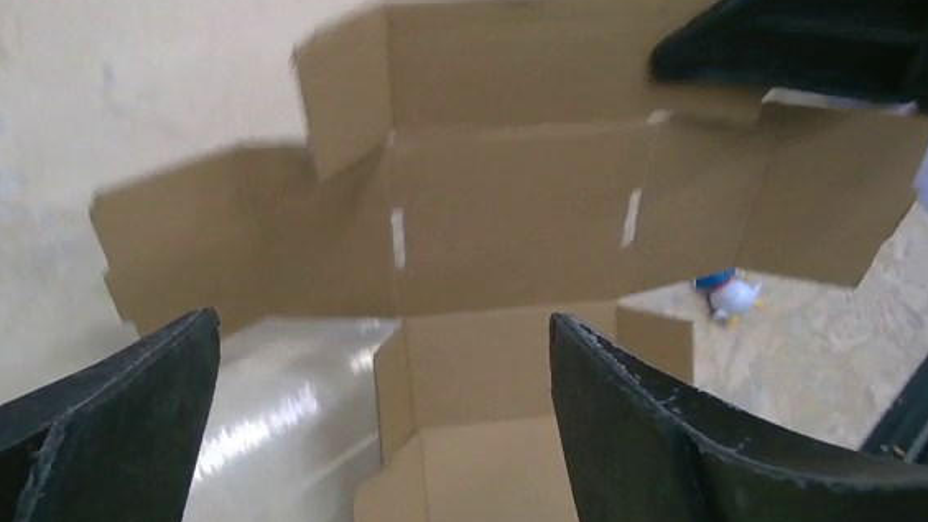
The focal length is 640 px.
Measured against the claw, the box at column 496, row 173 lies right.
In the left-right direction, the small blue-and-white toy is displaced from the claw by 24 cm right.
Along the gripper's pointing direction, the small blue-and-white toy lies ahead of the fingertips by 19 cm.
The photo places the box at column 496, row 173 at a depth of 26 cm.
